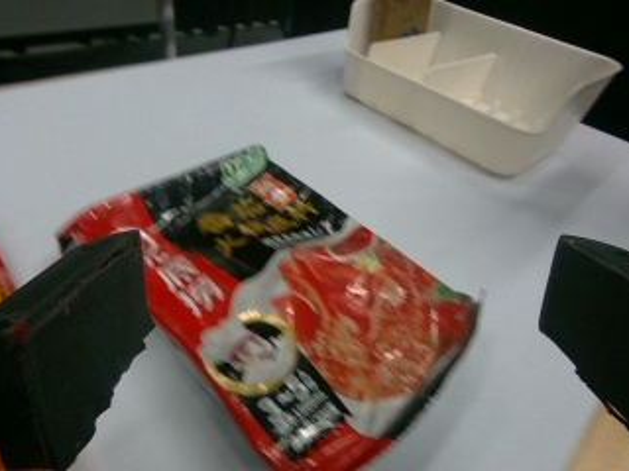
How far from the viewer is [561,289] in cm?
8.9

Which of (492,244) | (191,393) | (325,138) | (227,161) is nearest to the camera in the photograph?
(191,393)

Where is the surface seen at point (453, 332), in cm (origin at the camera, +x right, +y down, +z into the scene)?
(6.7, 4.7, 20.9)

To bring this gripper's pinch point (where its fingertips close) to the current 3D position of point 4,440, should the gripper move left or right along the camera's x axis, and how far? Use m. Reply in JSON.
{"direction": "left", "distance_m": 0.048}

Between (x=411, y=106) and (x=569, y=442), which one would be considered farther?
(x=411, y=106)

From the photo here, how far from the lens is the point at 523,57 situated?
0.446m

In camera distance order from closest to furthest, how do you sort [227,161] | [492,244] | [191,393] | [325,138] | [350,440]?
[350,440] → [191,393] → [227,161] → [492,244] → [325,138]

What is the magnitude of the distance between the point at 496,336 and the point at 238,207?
0.585 ft

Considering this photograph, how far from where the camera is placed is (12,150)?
0.320 meters

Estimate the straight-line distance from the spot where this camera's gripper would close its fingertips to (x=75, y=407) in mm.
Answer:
69

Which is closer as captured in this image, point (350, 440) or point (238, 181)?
point (350, 440)

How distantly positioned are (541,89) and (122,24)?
1707 mm

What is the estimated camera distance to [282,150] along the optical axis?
0.376 meters

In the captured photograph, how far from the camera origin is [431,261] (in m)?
0.295

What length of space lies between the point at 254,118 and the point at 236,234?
196 millimetres

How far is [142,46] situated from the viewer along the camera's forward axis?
212.5 centimetres

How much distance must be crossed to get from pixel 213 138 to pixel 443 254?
0.217m

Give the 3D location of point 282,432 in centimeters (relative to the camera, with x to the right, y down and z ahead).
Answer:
(-1.2, 7.4, 16.0)

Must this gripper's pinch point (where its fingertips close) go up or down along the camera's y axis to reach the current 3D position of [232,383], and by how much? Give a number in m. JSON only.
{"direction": "down", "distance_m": 0.052}

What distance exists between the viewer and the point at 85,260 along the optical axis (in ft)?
0.228

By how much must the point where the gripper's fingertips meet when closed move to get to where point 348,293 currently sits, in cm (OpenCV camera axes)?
(1.0, 2.2, 10.2)

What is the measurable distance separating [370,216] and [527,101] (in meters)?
0.265

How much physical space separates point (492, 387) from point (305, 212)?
5.81 inches

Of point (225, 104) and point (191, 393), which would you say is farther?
point (225, 104)

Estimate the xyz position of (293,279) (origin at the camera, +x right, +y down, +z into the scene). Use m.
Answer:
(-0.010, 0.022, 0.213)

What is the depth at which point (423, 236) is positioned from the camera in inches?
12.38

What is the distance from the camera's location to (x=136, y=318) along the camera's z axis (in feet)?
0.256
